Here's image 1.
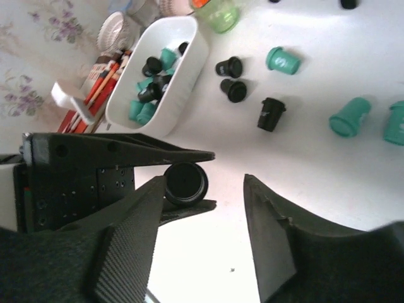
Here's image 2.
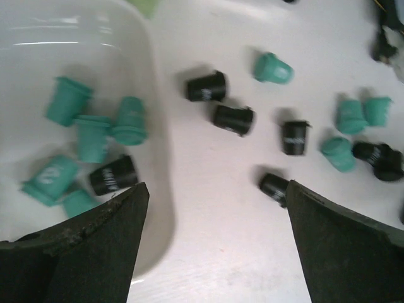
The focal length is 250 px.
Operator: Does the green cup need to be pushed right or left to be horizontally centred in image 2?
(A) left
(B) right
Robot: B
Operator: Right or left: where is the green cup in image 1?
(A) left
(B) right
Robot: B
